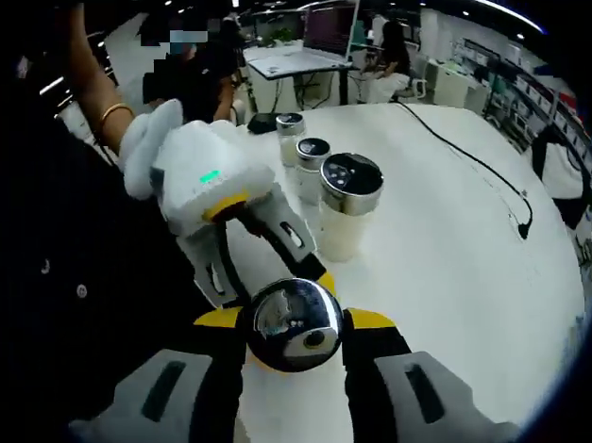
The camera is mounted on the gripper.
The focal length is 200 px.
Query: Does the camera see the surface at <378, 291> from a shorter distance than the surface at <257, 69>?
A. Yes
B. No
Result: A.
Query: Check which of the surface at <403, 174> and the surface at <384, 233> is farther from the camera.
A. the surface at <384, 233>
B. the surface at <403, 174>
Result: B.
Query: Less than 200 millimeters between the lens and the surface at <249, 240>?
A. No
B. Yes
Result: A.
